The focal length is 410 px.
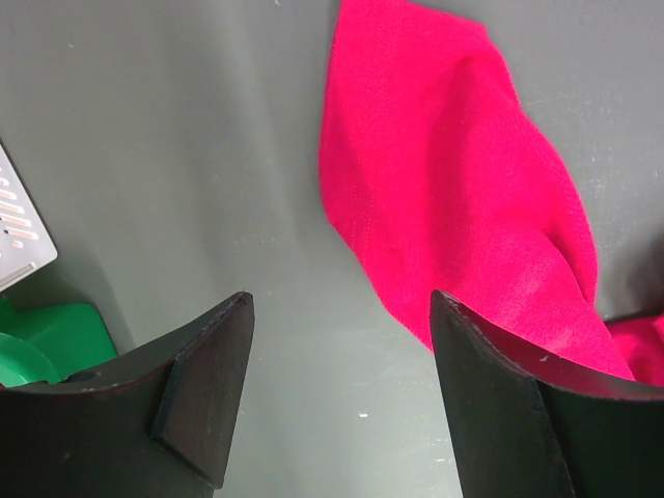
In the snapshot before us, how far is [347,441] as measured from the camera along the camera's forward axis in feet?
0.77

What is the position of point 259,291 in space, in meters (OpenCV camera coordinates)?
(-0.038, 0.020, 0.197)

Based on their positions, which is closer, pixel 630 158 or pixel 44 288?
pixel 630 158

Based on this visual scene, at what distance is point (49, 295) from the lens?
205mm

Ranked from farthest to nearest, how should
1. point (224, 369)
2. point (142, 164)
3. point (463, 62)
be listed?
point (142, 164) → point (463, 62) → point (224, 369)

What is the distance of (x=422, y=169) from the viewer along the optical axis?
0.543ft

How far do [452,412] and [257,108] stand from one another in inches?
5.19

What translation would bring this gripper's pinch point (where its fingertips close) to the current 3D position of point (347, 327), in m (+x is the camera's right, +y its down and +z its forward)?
(0.004, 0.020, 0.053)

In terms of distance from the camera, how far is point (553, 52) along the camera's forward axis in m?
0.15

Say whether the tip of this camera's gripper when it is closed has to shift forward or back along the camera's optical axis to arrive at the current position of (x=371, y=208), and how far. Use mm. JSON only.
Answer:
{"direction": "forward", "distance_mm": 23}

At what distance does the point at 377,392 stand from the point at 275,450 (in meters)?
0.08

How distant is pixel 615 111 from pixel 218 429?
18.0 cm

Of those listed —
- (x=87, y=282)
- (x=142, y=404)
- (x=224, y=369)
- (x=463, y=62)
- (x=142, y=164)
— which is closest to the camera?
(x=142, y=404)

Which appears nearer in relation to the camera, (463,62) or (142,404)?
(142,404)

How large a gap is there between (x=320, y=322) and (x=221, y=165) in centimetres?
8.8

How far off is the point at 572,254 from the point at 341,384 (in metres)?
0.13

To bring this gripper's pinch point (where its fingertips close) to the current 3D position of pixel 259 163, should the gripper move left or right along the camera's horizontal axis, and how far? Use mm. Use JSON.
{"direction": "left", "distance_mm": 34}

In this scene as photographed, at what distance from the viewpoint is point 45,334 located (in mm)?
173

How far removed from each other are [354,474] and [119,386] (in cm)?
21.8

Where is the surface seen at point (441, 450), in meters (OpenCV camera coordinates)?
(0.060, 0.116, 0.232)

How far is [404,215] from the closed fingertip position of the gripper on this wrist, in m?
0.05

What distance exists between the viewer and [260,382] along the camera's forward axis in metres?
0.22

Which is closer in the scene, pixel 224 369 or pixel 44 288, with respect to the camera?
pixel 224 369

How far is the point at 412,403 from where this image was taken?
21.9 centimetres

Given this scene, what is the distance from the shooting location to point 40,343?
167 mm

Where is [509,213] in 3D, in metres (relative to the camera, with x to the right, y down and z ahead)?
(0.068, -0.014, 0.158)

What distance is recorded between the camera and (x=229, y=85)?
6.33 inches
